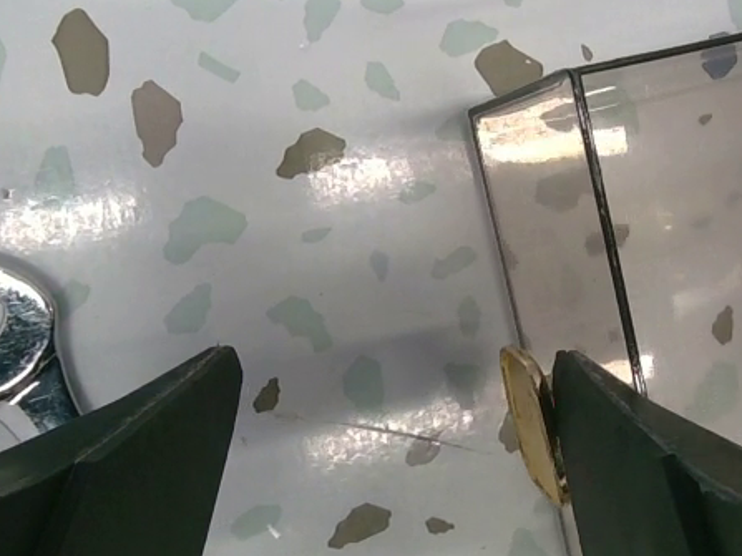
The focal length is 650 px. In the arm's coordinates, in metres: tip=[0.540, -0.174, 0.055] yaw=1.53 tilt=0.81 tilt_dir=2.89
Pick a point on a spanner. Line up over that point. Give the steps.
Spanner: at (12, 379)
Going straight down, the gripper lands at: (372, 335)
Gap right in the picture ≈ -0.091 m
Gap up in the picture ≈ -0.008 m
Picture right, in the arm's axes = (cos(yaw), sin(yaw)) = (cos(1.53), sin(1.53)) = (0.041, 0.999)
Picture up, in the arm's axes = (-sin(yaw), cos(yaw)) = (-0.999, 0.041)
Move = gap right × picture right + gap up × picture up = -0.091 × (0.041, 0.999) + (-0.008) × (-0.999, 0.041) = (0.004, -0.091) m
Goal = tip + move = (0.540, -0.174) + (0.004, -0.091) = (0.544, -0.265) m
Length of the move = √(0.004² + (-0.091)²) = 0.091 m
Already lined up (within 0.02 m)? 0.091 ≥ 0.02, so no
